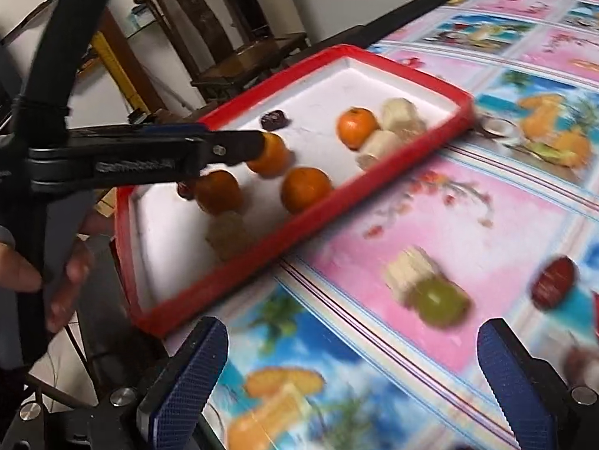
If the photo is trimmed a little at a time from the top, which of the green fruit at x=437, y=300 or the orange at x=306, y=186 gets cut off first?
the orange
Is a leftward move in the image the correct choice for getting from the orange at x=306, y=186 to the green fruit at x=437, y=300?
no
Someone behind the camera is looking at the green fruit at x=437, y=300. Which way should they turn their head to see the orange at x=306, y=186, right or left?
left
